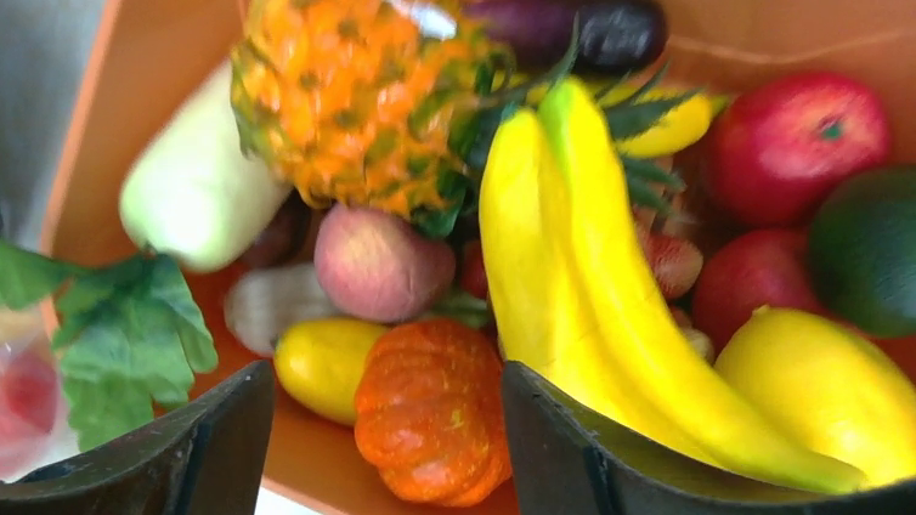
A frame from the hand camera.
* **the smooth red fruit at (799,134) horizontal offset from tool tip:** 18.8 centimeters right
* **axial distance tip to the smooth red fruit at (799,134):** 13.0 centimeters
